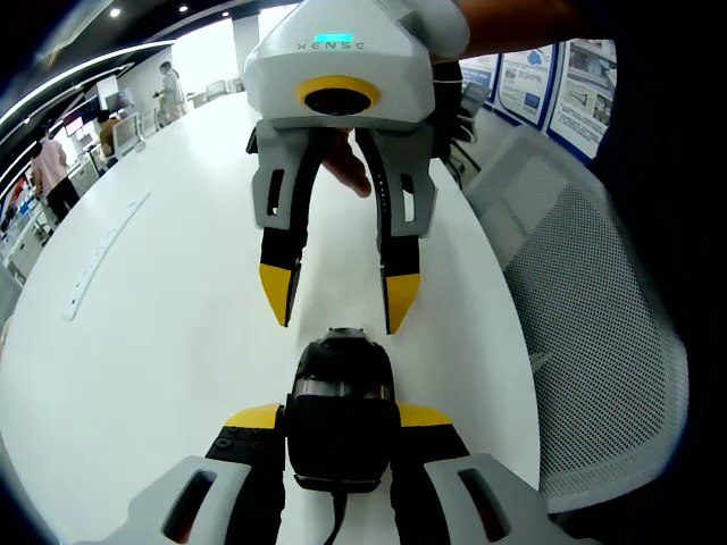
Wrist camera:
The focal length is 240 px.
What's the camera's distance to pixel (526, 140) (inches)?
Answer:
8.6 inches
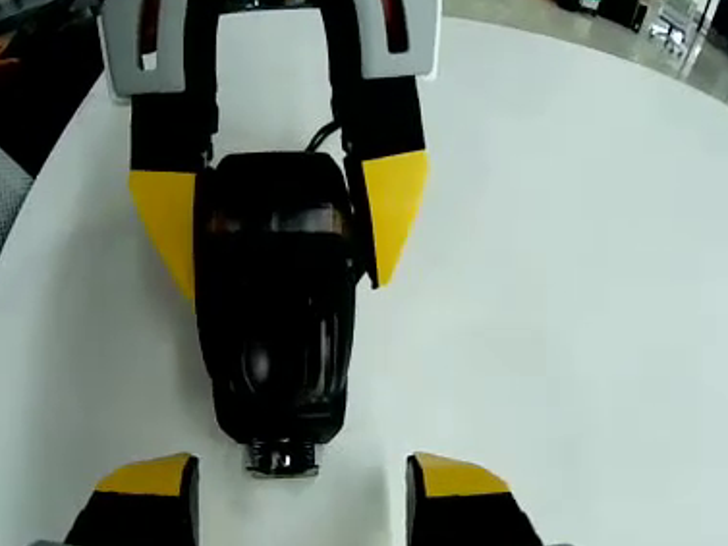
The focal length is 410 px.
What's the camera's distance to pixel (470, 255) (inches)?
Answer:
8.3 inches
